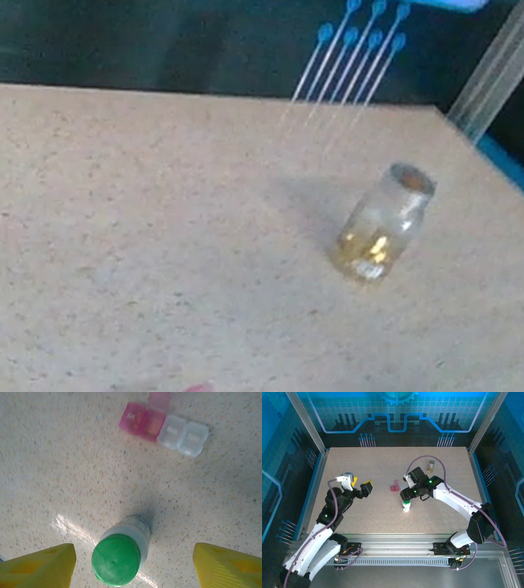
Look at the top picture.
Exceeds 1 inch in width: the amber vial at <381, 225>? yes
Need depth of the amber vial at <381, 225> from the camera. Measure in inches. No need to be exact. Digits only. 23
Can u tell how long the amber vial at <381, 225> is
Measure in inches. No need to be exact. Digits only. 4
